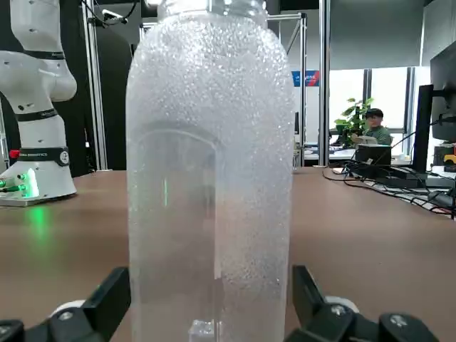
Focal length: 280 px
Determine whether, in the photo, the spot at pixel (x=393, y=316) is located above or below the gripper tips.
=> below
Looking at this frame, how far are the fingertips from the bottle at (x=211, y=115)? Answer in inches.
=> about 3.5 inches
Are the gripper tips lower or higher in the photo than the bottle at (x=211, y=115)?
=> lower
